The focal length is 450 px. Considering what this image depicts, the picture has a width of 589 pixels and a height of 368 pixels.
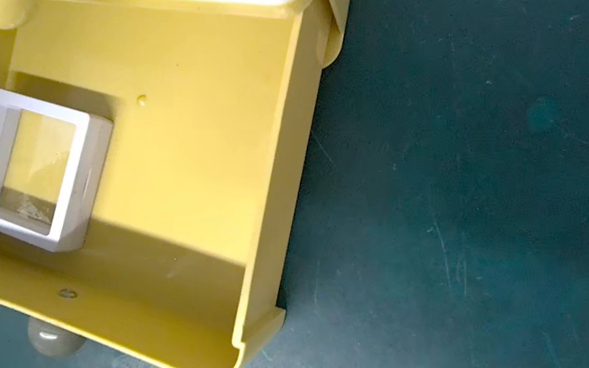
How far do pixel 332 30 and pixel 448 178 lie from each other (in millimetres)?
85

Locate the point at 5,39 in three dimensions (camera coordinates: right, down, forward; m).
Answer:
(-0.166, -0.077, 0.247)

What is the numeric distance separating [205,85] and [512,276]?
0.170 m

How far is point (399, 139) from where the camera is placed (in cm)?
22.1

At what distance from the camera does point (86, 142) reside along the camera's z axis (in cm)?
22.5

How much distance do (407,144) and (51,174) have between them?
0.192 metres

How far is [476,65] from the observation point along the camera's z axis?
217 mm

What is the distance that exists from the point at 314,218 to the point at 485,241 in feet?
0.256

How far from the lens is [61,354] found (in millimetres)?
232

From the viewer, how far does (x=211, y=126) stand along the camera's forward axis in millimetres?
234

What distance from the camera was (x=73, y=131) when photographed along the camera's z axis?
0.243m

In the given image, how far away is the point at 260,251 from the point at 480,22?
0.146 meters

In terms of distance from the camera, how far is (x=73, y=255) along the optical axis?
9.40 inches

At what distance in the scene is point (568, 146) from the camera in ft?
0.677

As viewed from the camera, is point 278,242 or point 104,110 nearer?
point 278,242

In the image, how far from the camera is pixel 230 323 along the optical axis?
22.3 centimetres

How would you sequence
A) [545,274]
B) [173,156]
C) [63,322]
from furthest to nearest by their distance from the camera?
[173,156]
[545,274]
[63,322]

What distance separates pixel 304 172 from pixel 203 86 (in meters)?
0.069

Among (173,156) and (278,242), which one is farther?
(173,156)

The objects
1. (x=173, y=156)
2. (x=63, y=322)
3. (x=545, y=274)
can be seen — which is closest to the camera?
(x=63, y=322)

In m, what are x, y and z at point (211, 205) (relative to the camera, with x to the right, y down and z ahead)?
(-0.043, 0.010, 0.231)

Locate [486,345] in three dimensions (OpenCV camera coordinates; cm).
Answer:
(8.4, 6.6, 20.5)

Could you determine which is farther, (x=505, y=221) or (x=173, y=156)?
(x=173, y=156)
